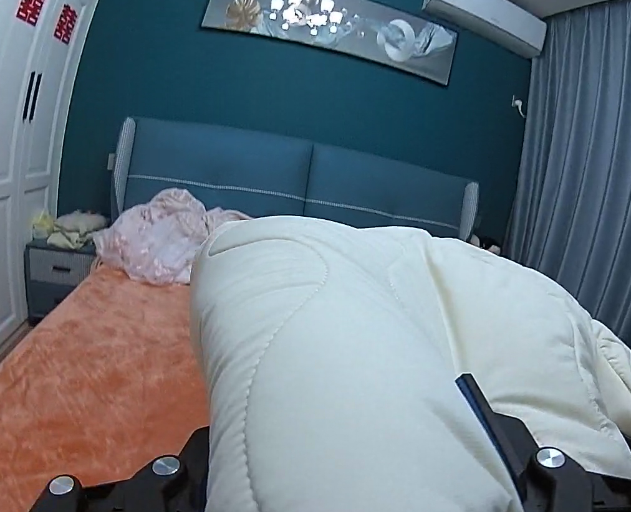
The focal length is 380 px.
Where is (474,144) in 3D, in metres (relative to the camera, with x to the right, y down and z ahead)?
(0.975, -0.716, 2.190)

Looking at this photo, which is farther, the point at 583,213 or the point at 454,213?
the point at 454,213

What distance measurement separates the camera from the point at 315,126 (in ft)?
6.516

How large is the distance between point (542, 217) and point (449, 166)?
64.4 centimetres

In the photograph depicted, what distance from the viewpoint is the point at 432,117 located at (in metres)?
2.105

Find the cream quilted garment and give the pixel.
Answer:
(355,380)

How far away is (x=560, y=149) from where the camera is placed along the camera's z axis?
6.201 ft

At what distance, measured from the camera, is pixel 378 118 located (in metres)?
2.046

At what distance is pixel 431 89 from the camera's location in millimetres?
2080

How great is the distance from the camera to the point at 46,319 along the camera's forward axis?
866mm

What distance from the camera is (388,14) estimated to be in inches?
76.10

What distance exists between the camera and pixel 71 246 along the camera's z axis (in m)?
1.565

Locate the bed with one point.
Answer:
(31,411)

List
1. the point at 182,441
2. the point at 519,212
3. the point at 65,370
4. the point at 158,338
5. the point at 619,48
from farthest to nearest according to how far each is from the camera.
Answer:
the point at 519,212
the point at 619,48
the point at 158,338
the point at 65,370
the point at 182,441

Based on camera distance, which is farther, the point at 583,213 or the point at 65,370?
the point at 583,213

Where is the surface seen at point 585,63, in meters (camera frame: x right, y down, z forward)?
(1.557, -1.206, 1.663)

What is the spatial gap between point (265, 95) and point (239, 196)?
0.585 m

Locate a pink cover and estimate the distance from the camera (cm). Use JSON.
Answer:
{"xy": [156, 243], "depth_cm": 140.5}

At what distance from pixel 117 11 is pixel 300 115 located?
1279 mm

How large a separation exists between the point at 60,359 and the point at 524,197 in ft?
8.268
